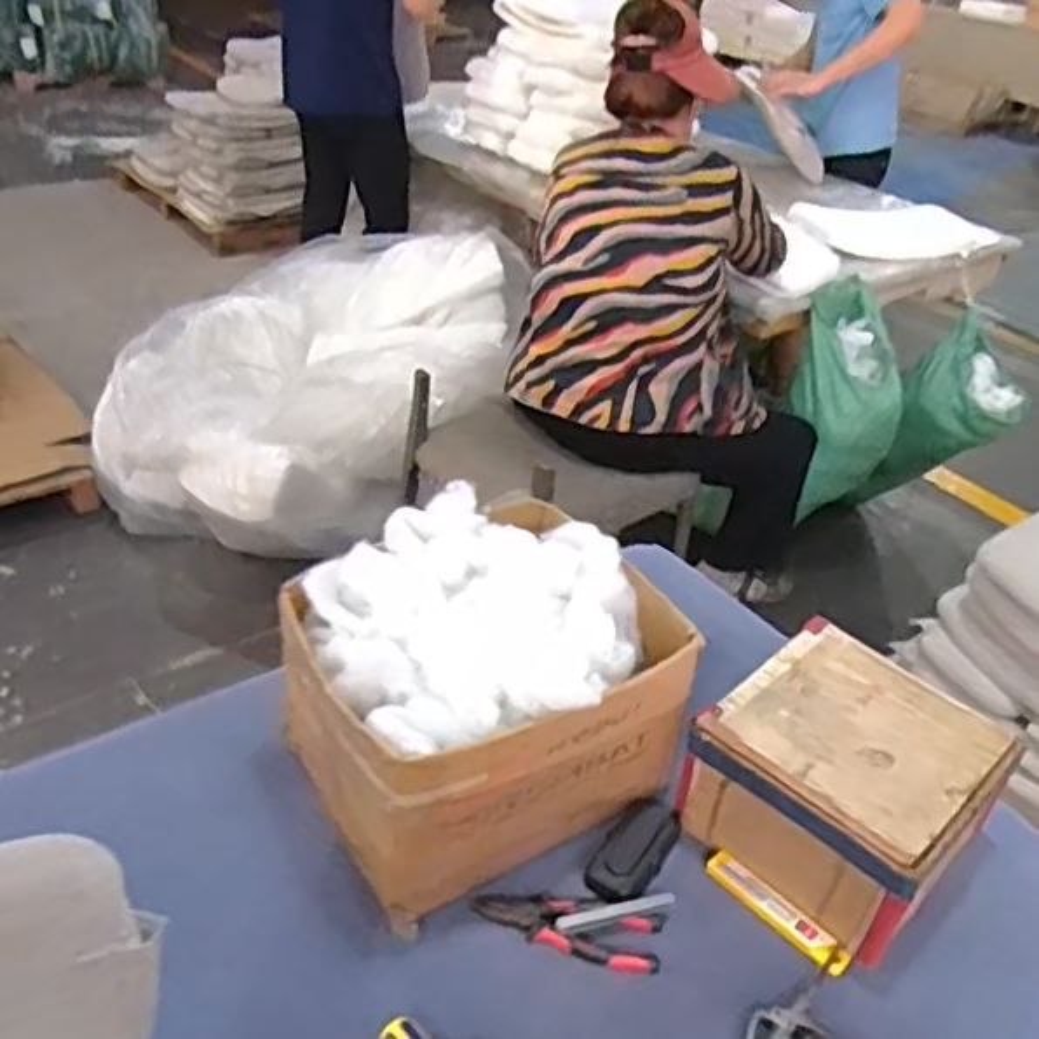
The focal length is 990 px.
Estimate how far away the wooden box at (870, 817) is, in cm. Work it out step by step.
Edges: (977, 712), (796, 948)
True size across the view ~ 26.9 cm
Size in pixels = sqrt((977 - 796)**2 + (948 - 712)**2) = 297 px
Distance from the camera = focal length * true size / size in pixels = 990 * 26.9 / 297 = 89.7 cm
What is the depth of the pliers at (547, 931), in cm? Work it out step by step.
Edges: (472, 899), (652, 934)
True size across the view ~ 15.3 cm
Size in pixels = sqrt((652 - 472)**2 + (934 - 899)**2) = 183 px
Distance from the camera = focal length * true size / size in pixels = 990 * 15.3 / 183 = 82.8 cm
